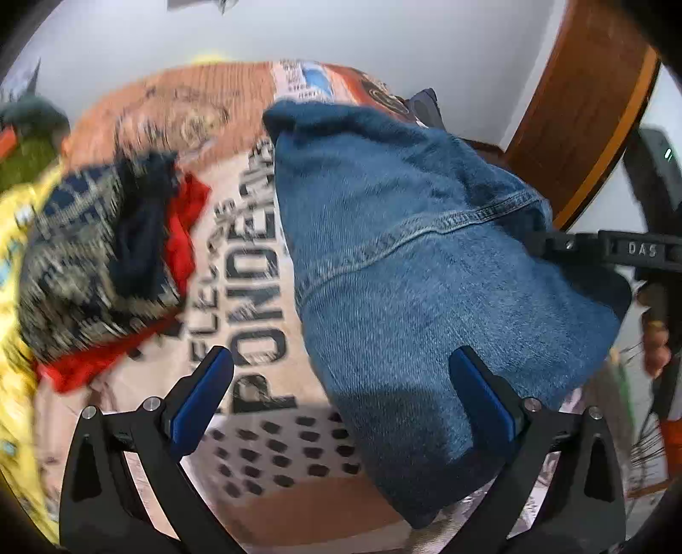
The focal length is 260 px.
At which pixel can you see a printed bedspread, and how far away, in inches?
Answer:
column 256, row 264, 7 inches
